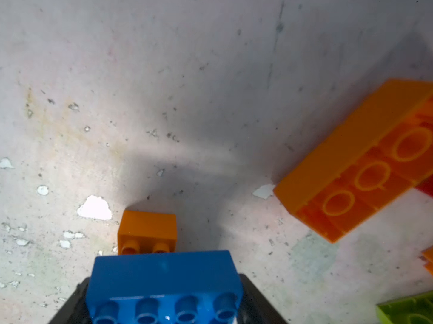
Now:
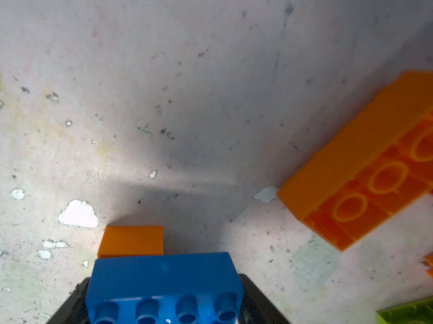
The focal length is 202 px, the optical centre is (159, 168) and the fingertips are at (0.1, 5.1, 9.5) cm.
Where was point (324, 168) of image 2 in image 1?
[315, 167]
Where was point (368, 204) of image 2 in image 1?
[355, 199]
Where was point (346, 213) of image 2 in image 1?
[335, 207]
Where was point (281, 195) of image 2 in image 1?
[276, 191]
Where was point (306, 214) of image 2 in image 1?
[298, 209]
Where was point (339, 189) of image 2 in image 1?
[327, 186]
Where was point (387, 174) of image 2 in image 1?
[372, 172]
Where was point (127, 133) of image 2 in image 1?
[137, 136]
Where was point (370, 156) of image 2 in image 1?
[355, 156]
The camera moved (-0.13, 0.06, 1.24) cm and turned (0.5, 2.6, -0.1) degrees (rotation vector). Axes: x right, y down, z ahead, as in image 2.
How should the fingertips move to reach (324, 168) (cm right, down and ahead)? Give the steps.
In image 1: (315, 167)
Lens distortion: small
Without the rotation = (315, 167) rotated by (-0.5, -2.6, 0.1) degrees = (301, 169)
Parallax in x = 301 - 324 = -23 px
Pixels from centre = 301 - 159 = 142 px
Depth = (focal length * move right - pixels from centre * move ahead) / parallax = (202 * (-0.13) - 142 * 1.24) / (-23) = (-26.26 - 176.08) / (-23) = -202.34 / (-23) = 8.8 cm
Right of the camera = (x - centre x) * depth / focal length = (324 - 159) * 8.8 / 202 = 7.2 cm
Down from the camera = (y - centre y) * depth / focal length = (168 - 168) * 8.8 / 202 = 0.0 cm
From the fingertips = (right, down, depth) - fingertips = (7.2, 0.0, 8.8) - (0.1, 5.1, 9.5) = (7.1, -5.1, -0.7) cm
Would the fingertips close on that exact spot? no
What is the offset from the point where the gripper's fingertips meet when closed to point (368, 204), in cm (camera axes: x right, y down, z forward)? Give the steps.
In image 1: (355, 199)
Lens distortion: small
Without the rotation = (355, 199) rotated by (-0.5, -2.6, 0.1) degrees = (338, 200)
Parallax in x = 338 - 368 = -30 px
Pixels from centre = 338 - 159 = 179 px
Depth = (focal length * move right - pixels from centre * move ahead) / parallax = (202 * (-0.13) - 179 * 1.24) / (-30) = (-26.26 - 221.96) / (-30) = -248.22 / (-30) = 8.3 cm
Right of the camera = (x - centre x) * depth / focal length = (368 - 159) * 8.3 / 202 = 8.6 cm
Down from the camera = (y - centre y) * depth / focal length = (204 - 168) * 8.3 / 202 = 1.5 cm
From the fingertips = (right, down, depth) - fingertips = (8.6, 1.5, 8.3) - (0.1, 5.1, 9.5) = (8.5, -3.6, -1.2) cm
Would the fingertips close on that exact spot? no
